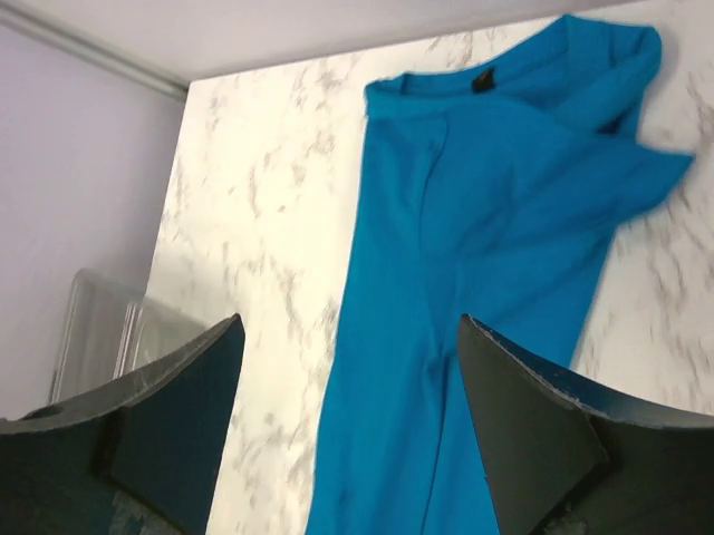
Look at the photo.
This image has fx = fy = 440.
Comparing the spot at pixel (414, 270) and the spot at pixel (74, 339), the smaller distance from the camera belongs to the spot at pixel (414, 270).
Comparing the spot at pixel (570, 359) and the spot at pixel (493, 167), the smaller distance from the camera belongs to the spot at pixel (570, 359).
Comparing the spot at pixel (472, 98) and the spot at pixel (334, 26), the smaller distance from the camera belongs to the spot at pixel (472, 98).
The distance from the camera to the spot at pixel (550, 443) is 80 mm.
